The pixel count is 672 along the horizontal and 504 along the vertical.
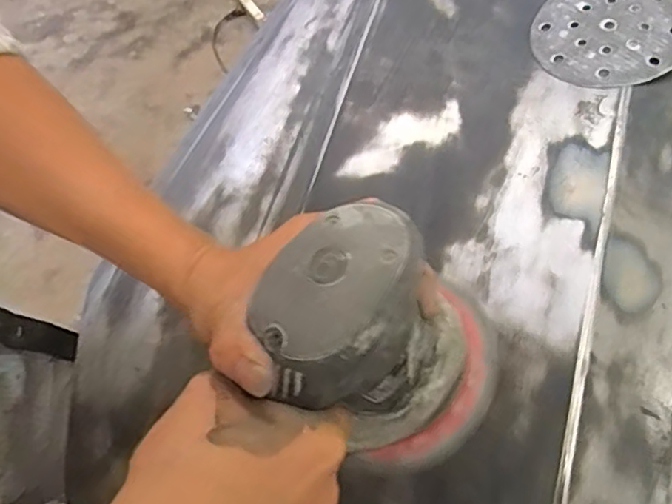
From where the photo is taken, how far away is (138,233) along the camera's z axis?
1.177 feet

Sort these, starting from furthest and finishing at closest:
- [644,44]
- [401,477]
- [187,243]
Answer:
[644,44], [401,477], [187,243]

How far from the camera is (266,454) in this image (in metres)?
0.269

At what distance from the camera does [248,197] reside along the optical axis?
1.818 ft

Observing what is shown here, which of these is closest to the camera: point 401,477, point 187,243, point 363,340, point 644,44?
point 363,340

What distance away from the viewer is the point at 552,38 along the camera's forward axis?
0.496 metres

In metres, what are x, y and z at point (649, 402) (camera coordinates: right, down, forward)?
(0.214, 0.103, 0.362)

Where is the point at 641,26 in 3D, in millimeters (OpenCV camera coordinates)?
(279, -208, 467)

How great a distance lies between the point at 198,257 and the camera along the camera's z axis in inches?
13.91

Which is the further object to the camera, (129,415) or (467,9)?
(467,9)

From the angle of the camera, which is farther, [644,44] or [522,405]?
[644,44]

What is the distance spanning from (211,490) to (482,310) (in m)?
0.235

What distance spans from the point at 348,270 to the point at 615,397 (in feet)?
0.727

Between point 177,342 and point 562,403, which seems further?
point 177,342

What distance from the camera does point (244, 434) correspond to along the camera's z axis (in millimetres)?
273

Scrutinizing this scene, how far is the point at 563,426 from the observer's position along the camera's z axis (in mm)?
362

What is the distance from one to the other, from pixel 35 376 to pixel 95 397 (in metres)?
0.116

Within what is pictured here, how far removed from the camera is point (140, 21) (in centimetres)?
189.7

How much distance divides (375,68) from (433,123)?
9.4 centimetres

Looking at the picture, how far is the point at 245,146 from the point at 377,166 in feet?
0.478

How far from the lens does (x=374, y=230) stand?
0.289 metres

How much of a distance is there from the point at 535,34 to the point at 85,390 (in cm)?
50.5

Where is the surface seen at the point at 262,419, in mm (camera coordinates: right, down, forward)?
(-31, 77, 281)
